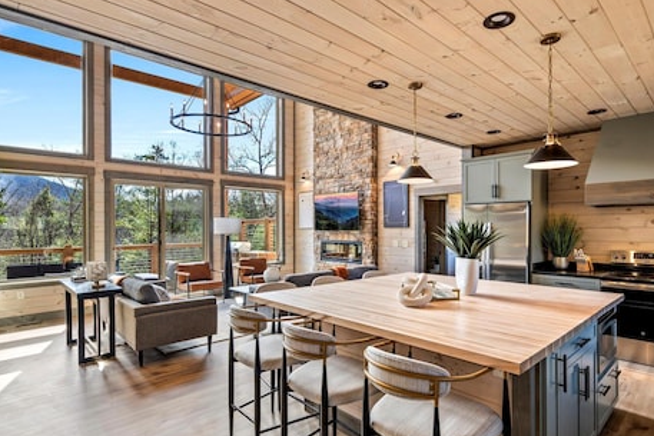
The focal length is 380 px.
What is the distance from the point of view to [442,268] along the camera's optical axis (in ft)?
20.7

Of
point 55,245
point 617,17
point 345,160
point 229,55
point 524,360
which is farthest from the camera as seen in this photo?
point 345,160

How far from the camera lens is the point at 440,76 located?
282 centimetres

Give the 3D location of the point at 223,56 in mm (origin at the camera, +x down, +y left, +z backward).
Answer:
(-1052, 655, -2603)

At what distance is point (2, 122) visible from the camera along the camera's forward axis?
5864 mm

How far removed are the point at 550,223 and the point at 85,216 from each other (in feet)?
22.6

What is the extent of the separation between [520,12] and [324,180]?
6.19 metres

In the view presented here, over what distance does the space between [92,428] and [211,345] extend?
1731mm

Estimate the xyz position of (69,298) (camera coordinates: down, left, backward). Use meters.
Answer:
(0.94, 2.95, -4.68)

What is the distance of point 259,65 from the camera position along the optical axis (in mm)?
2738

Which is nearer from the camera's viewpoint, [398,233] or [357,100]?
[357,100]

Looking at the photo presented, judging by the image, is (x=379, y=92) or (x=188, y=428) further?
(x=379, y=92)

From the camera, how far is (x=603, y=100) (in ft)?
10.6

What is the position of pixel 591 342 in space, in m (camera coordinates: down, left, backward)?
(0.71, -1.51, -1.99)

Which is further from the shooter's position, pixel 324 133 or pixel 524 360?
pixel 324 133

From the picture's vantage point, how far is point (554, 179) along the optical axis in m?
4.46

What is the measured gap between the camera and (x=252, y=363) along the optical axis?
229cm

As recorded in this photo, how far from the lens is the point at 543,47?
2325 mm

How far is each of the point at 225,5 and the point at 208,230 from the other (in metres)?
6.19

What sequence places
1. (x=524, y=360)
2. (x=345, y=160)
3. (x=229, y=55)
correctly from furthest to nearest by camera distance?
(x=345, y=160) → (x=229, y=55) → (x=524, y=360)

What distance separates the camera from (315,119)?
841 centimetres

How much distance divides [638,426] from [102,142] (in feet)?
25.0

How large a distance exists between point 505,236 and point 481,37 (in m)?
2.78
